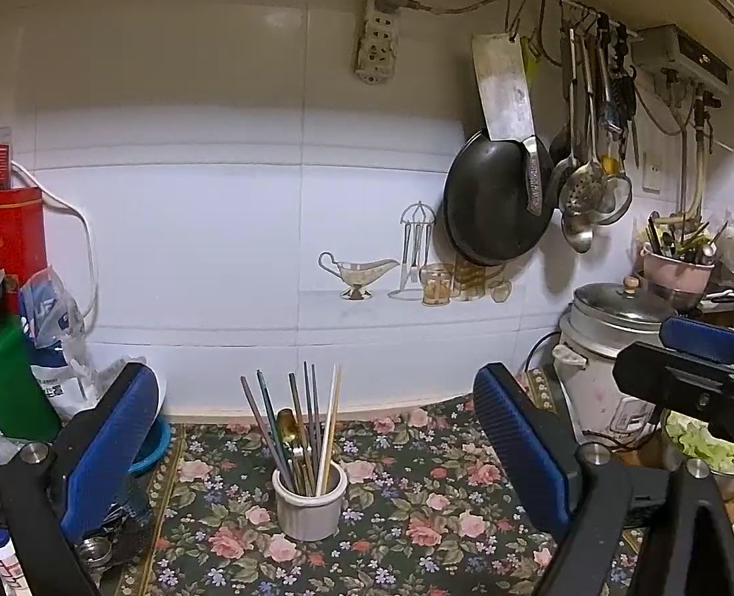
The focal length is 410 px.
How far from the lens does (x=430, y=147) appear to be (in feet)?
2.076

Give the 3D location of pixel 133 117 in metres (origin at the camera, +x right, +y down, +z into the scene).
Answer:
(-0.344, -0.265, 0.492)

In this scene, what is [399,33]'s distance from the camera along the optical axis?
1.827 feet

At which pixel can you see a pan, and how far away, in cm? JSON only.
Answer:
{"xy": [498, 205], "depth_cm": 61.2}

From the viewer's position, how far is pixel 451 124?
0.630 meters

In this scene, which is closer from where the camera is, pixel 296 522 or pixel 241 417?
pixel 296 522

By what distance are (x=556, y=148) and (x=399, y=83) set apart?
29.8cm

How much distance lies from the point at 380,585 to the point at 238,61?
744 mm

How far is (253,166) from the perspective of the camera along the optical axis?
56.9cm

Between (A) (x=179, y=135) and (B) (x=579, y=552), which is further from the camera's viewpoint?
(A) (x=179, y=135)

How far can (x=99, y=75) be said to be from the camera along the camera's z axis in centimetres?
45.2

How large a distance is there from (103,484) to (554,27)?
88.5 centimetres

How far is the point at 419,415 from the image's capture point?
2.505 ft

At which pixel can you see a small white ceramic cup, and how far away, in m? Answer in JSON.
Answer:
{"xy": [310, 503], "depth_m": 0.444}

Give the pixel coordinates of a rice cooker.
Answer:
[615, 352]

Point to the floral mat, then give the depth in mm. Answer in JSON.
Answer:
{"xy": [381, 592], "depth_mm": 407}

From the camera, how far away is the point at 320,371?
2.321 ft

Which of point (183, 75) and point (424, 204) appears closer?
point (183, 75)

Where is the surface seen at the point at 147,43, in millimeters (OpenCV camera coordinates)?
(-322, -379, 459)

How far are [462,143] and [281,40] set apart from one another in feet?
1.114

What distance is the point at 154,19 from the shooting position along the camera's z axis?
448 mm
